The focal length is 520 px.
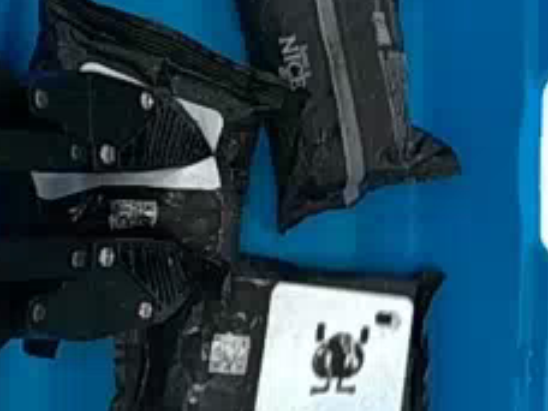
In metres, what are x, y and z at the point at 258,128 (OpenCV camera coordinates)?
(-0.005, -0.032, 0.224)

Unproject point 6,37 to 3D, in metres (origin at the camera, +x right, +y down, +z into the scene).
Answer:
(-0.095, -0.061, 0.208)

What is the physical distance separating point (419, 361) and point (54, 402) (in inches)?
6.11

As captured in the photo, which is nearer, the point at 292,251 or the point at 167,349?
the point at 167,349

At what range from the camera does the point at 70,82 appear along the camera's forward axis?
0.465ft

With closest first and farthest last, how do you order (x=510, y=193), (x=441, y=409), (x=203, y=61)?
(x=203, y=61)
(x=510, y=193)
(x=441, y=409)

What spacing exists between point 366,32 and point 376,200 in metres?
0.082

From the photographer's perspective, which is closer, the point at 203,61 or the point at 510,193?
the point at 203,61

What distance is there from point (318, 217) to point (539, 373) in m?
0.120

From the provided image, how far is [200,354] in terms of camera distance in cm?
21.2

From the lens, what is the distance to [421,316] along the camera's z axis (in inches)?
9.69

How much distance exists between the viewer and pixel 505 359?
21.7 centimetres

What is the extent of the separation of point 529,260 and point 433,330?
0.063m

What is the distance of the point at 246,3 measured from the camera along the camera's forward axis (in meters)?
0.227

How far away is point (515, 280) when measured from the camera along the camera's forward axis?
21.6 cm

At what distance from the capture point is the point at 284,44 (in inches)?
8.56

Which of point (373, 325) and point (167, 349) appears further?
point (373, 325)

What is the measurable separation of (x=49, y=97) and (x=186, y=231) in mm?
56

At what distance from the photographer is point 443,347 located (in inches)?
9.68

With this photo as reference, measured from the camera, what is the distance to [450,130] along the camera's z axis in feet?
0.823

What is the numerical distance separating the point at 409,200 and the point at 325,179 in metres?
0.064

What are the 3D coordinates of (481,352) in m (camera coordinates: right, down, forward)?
(0.095, 0.068, 0.227)

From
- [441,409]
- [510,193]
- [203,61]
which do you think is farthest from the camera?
[441,409]
